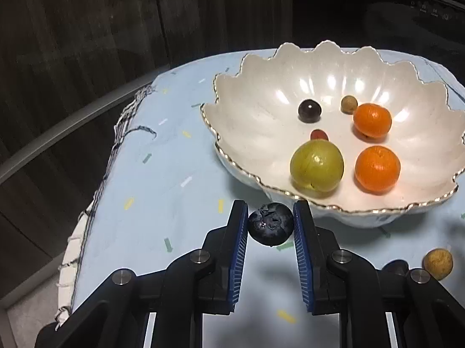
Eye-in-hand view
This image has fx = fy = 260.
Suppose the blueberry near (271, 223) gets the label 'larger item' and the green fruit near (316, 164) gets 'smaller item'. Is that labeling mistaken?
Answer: yes
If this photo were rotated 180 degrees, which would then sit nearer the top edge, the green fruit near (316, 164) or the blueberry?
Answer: the blueberry
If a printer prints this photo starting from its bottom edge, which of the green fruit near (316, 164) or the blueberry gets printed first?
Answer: the blueberry
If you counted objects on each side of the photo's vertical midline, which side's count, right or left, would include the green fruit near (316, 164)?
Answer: right
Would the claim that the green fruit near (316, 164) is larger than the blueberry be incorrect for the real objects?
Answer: no
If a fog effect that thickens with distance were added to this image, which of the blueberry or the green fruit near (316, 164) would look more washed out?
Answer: the green fruit
